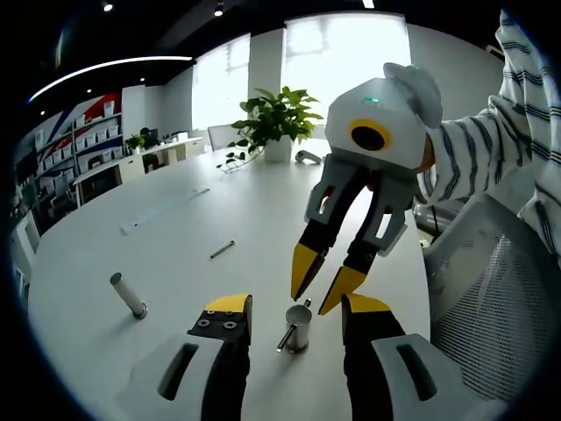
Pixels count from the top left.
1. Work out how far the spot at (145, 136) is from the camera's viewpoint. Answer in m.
2.30 m
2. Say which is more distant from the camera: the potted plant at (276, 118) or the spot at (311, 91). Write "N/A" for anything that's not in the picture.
the spot at (311, 91)
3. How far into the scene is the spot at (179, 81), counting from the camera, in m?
2.96 m
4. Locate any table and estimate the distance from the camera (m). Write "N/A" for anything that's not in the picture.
(223, 248), 0.28 m
